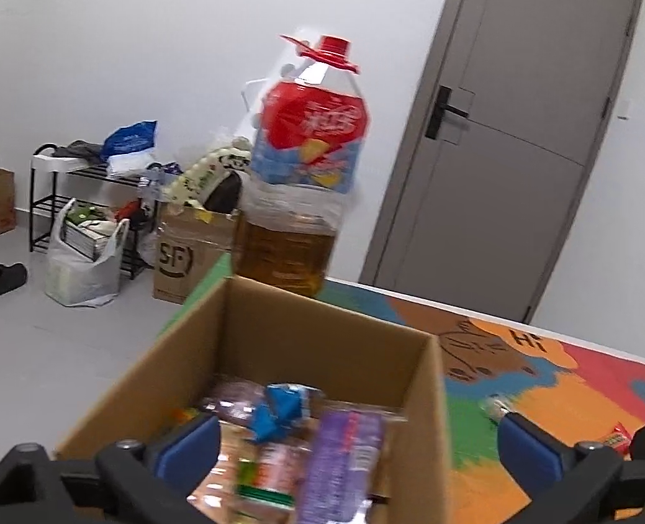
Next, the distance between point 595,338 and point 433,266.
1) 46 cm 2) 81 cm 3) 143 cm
2)
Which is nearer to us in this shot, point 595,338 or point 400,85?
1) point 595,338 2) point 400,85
1)
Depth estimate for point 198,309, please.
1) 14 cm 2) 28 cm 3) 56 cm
2)
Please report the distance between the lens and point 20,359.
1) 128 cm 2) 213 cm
1)
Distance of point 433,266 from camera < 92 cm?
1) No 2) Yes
1)
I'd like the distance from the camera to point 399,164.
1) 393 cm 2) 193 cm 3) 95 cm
2)
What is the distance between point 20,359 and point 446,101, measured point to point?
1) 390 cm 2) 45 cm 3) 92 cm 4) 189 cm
4)
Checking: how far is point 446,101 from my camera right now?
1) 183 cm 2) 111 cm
1)
